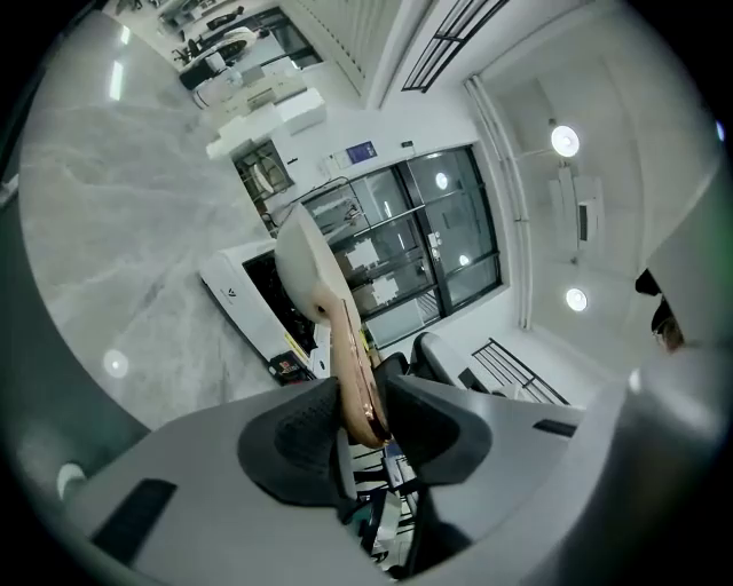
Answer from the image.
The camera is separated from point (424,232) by 299.2 centimetres.
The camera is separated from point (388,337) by 369.5 centimetres.
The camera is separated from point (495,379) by 306.9 centimetres.
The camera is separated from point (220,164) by 36.3 centimetres.
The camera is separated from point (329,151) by 214.6 centimetres.
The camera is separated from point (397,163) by 254.2 centimetres.
